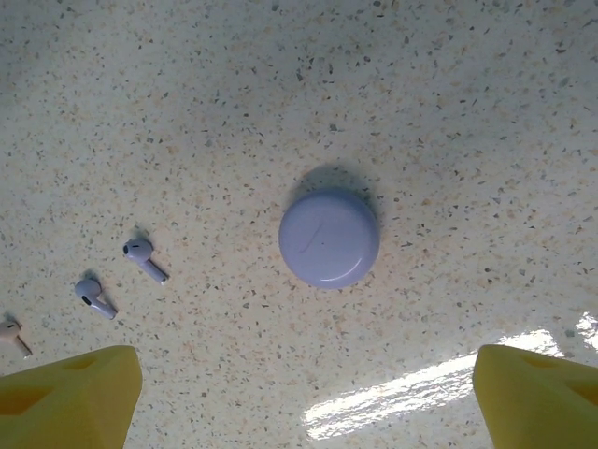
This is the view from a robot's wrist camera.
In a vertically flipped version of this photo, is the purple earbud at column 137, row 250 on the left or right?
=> left
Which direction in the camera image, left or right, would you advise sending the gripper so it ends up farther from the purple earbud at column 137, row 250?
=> right
